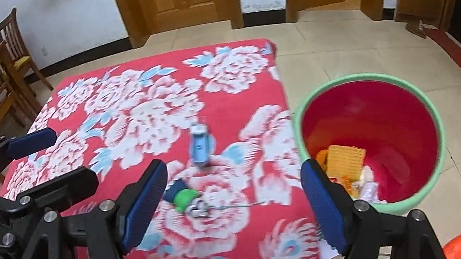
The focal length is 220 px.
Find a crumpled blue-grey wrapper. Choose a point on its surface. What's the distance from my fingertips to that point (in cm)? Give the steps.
Where the fingertips would meet: pixel (234, 165), depth ~ 12.9 cm
Crumpled blue-grey wrapper: pixel (199, 144), depth ~ 25.8 cm
Forward = object depth - fingertip depth = 25.8 - 12.9 = 12.9 cm
Right of the fingertips ~ -4.1 cm
Down from the fingertips ~ 1.1 cm
Distance = sqrt(forward**2 + right**2 + down**2) = sqrt(12.9**2 + (-4.1)**2 + 1.1**2) = 13.6 cm
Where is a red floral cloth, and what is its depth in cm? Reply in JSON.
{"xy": [119, 107], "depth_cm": 33.6}
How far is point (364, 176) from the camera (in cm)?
40.0
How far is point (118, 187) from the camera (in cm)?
22.8
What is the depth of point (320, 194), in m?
0.09
